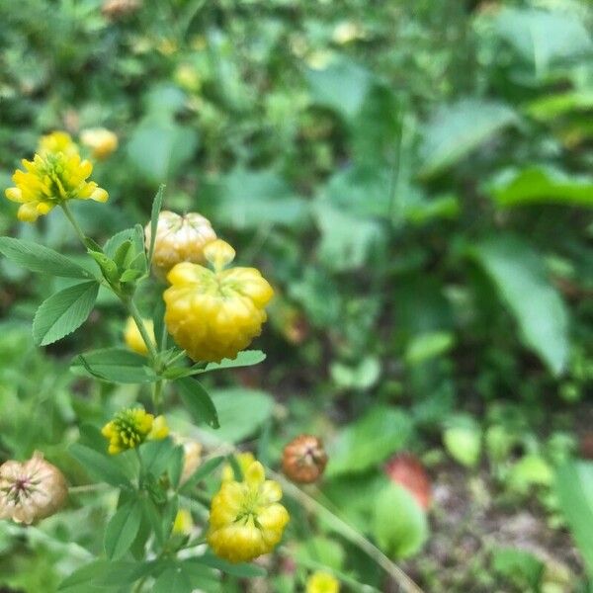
Any idea how wide the yellow flower head located at <215, 305> is, in cm?
1.5 centimeters
gripper aperture needed for the faded tan flower head located at <179, 240>, in cm?
1.1 centimeters
Where along the depth axis is the blurred red object, counting from the camera?
(a) 32.5 centimeters
(b) 15.4 centimeters
(a) 32.5 centimeters
Compute the norm of the vector from the yellow flower head located at <215, 305> to the faded tan flower head located at <179, 240>.
(a) 5.2 centimeters
(b) 3.6 centimeters
(c) 2.4 centimeters
(c) 2.4 centimeters
what is distance of the yellow flower head located at <215, 305> to the camera
(a) 10.0 centimeters
(b) 15.1 centimeters
(c) 6.7 centimeters
(d) 22.7 centimeters
(b) 15.1 centimeters
